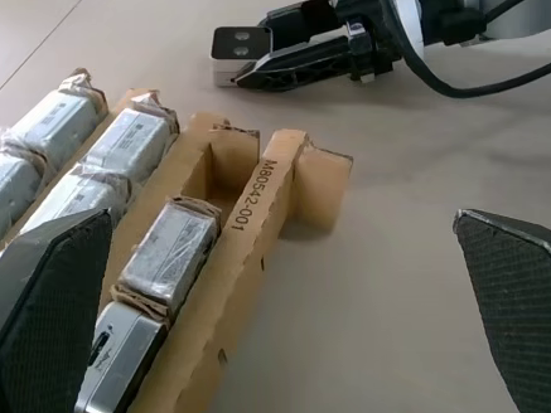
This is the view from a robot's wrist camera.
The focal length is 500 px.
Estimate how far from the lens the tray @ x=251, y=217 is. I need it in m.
0.217m.

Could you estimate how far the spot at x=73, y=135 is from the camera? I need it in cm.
24.4cm.

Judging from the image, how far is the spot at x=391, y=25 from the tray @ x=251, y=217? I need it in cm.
13.1cm.

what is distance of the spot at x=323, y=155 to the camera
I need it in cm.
23.2cm.

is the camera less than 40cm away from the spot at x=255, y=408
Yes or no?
Yes.

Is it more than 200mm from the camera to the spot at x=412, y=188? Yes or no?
Yes.

